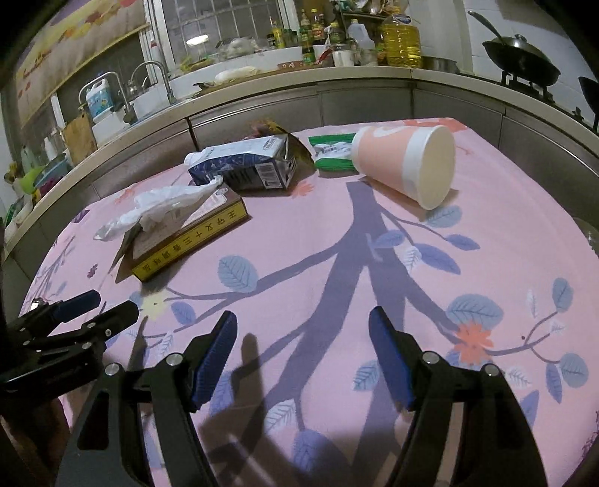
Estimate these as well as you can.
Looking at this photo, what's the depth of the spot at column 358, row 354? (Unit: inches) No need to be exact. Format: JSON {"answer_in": 4}
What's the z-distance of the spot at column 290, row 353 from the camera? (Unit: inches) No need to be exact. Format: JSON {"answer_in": 5}
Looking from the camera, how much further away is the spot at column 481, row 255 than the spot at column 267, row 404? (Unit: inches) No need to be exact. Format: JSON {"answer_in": 1}
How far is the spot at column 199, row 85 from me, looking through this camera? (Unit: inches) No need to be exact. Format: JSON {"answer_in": 28}
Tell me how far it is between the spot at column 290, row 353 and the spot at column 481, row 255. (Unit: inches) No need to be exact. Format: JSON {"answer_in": 6}
